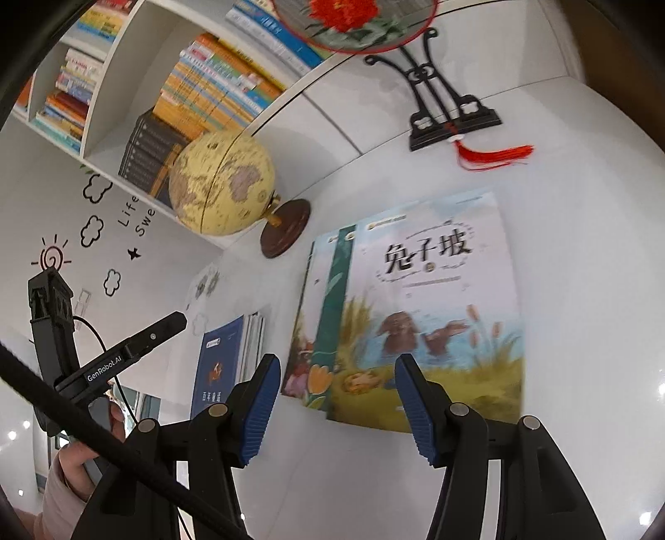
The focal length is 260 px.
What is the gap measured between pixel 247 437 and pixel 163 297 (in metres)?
1.731

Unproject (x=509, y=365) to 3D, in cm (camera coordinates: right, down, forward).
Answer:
(12.1, 5.0, 14.3)

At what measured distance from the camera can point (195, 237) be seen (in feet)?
5.529

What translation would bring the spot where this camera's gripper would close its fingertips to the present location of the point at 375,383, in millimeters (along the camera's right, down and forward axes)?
(33, 39, 75)

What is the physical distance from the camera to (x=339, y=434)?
231mm

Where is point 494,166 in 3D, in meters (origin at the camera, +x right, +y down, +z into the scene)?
(0.191, -0.153, 0.236)

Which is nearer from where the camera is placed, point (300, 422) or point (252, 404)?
point (252, 404)

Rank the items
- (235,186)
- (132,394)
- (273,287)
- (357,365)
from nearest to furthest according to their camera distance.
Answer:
(357,365), (235,186), (273,287), (132,394)

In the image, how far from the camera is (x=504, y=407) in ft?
0.434

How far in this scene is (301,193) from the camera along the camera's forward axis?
1.733 feet

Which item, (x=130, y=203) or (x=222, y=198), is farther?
(x=130, y=203)

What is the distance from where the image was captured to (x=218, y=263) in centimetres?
71.9

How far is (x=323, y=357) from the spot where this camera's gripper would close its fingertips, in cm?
13.4

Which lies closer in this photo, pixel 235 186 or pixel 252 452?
pixel 252 452

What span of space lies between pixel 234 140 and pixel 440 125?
313 mm

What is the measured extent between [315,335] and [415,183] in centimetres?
23.8

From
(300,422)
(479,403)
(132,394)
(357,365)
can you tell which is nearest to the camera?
(479,403)

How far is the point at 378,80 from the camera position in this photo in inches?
11.97

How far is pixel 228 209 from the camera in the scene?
344mm

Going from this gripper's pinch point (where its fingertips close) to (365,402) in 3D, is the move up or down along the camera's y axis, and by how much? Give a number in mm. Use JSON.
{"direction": "down", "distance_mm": 55}

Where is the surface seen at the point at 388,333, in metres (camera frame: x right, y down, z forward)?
(0.046, 0.035, 0.219)

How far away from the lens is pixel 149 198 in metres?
0.527

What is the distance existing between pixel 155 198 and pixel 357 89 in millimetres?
576

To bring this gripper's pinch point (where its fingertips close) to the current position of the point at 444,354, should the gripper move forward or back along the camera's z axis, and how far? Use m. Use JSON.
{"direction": "forward", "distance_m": 0.050}

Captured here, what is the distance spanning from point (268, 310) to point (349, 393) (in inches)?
9.54

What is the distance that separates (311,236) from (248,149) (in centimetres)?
18.0

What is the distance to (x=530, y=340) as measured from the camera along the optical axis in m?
0.156
